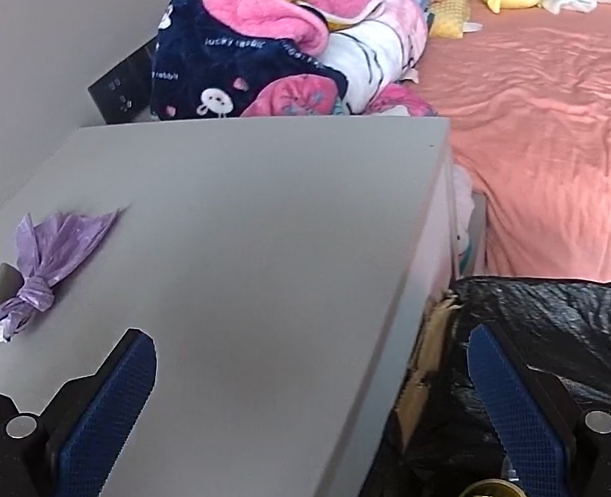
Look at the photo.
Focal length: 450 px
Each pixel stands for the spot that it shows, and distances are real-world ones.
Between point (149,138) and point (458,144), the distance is 20.2 inches.
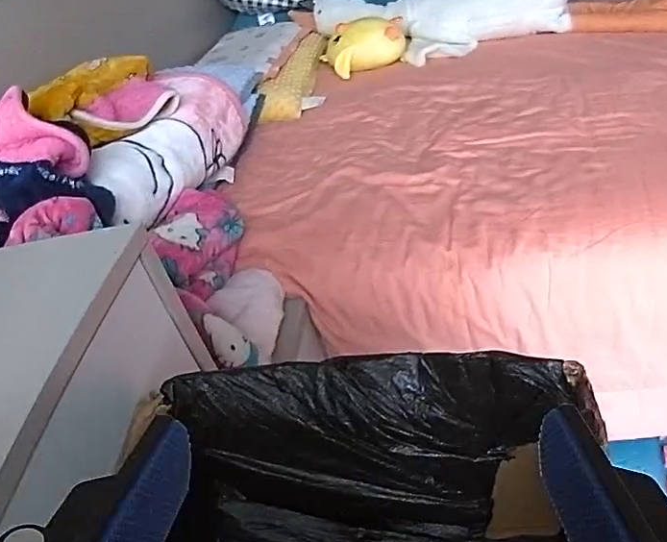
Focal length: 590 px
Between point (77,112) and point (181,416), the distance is 22.9 inches.
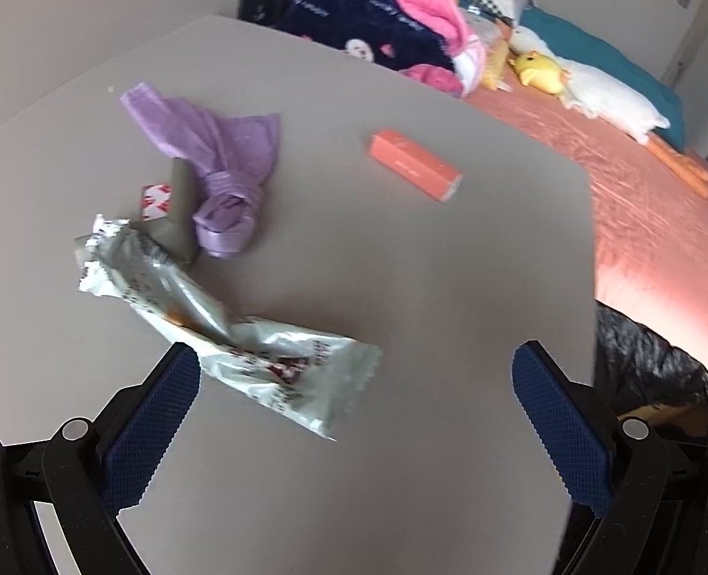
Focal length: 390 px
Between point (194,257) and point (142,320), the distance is 1.6 inches.
